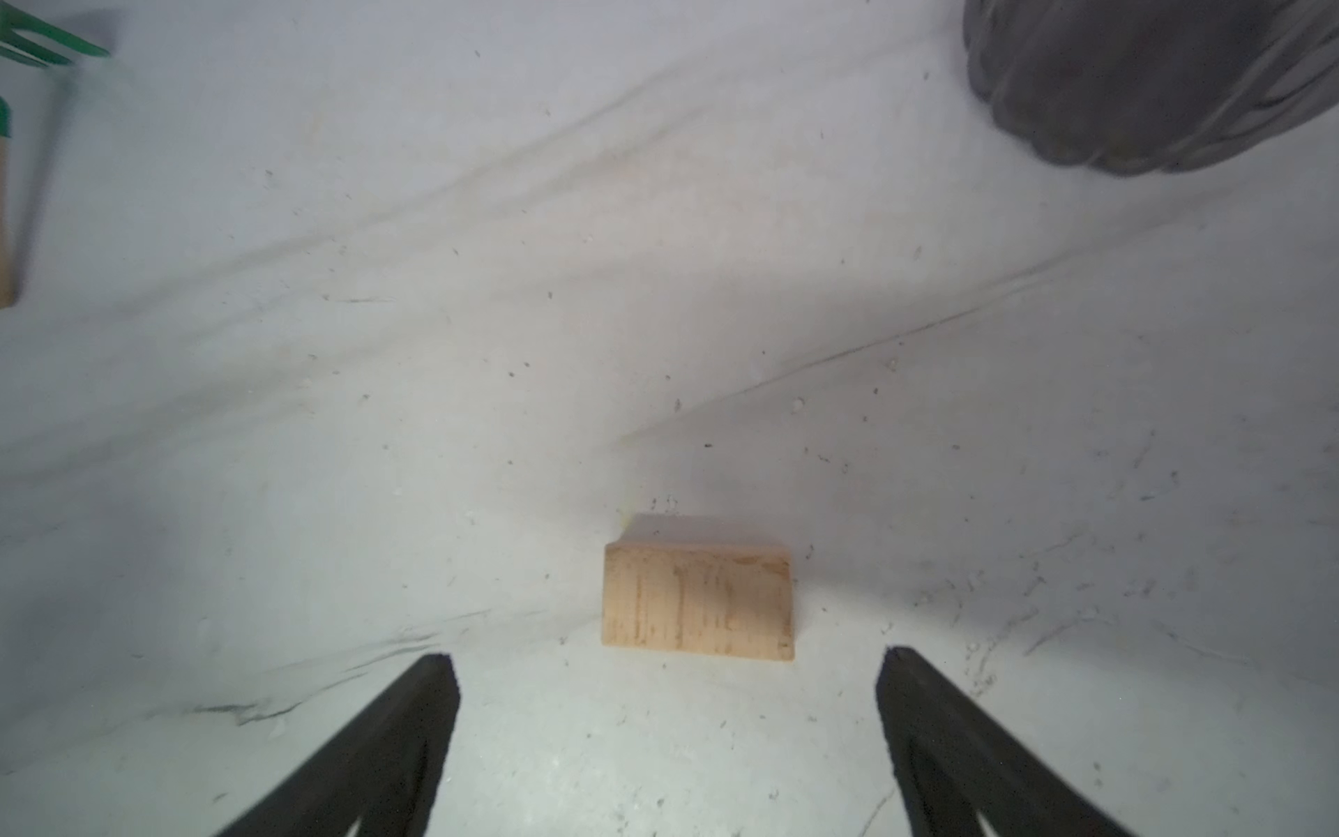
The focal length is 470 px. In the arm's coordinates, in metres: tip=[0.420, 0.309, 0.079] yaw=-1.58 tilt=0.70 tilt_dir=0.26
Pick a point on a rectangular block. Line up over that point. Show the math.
Rectangular block: pixel (698, 605)
Where the gripper would land: (700, 625)
Error right in the picture ≈ -0.001 m
Error up in the picture ≈ 0.006 m
Picture right, in the arm's axes = (cos(yaw), sin(yaw)) = (cos(-1.58), sin(-1.58)) = (-0.009, -1.000)
Picture up, in the arm's axes = (-sin(yaw), cos(yaw)) = (1.000, -0.009)
Move = error right · picture right + error up · picture up = -0.001 · (-0.009, -1.000) + 0.006 · (1.000, -0.009) = (0.006, 0.001) m
New position = tip + move = (0.420, 0.309) + (0.006, 0.001) = (0.426, 0.310) m
Length of the move = √(0.006² + 0.001²) = 0.006 m
Lined up before moving (within 0.02 m)? 0.006 < 0.02, so yes
